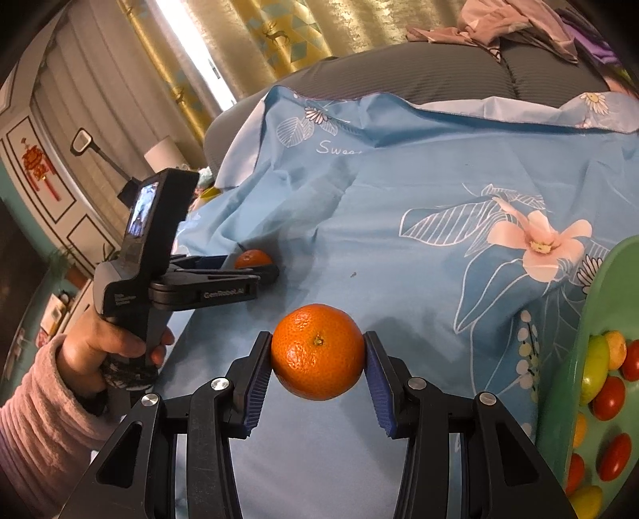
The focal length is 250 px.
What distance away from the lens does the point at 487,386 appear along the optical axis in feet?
0.353

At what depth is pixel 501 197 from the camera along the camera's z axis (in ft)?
0.639

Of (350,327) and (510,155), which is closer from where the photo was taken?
(350,327)

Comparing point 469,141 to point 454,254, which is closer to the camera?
point 454,254

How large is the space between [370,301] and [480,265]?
3.68 inches

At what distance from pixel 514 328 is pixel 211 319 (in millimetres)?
270

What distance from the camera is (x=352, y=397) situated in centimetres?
15.0

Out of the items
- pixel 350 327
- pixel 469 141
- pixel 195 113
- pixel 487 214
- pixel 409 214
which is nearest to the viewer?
pixel 350 327

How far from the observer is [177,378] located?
8.14 inches

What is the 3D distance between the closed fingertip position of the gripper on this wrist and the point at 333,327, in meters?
0.030

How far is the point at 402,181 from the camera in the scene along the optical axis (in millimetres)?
286

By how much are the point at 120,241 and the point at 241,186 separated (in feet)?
7.042

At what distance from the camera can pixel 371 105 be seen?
0.345 metres

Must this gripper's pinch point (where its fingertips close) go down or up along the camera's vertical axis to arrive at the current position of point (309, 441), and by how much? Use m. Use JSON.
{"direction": "down", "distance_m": 0.076}

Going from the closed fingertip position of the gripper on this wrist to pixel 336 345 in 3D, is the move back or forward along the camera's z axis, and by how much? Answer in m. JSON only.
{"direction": "back", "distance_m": 0.031}

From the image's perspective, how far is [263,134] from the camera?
48.1 centimetres

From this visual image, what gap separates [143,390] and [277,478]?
136 mm

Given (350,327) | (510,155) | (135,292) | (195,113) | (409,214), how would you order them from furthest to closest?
(195,113), (510,155), (409,214), (135,292), (350,327)

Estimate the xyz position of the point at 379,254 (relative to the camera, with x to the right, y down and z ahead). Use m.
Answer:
(0.055, -0.018, 0.216)

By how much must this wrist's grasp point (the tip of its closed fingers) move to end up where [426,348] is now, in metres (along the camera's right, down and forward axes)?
(0.073, 0.014, 0.021)

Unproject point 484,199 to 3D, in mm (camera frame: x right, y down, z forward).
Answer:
(144, -65, 171)

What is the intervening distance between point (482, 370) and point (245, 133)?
1.931ft

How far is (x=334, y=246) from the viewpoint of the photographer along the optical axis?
0.775 ft

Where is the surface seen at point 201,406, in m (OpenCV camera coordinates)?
(-0.036, 0.042, 0.063)

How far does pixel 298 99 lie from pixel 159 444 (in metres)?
0.519

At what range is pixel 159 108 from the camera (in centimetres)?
85.3

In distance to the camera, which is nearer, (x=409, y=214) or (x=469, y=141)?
(x=409, y=214)
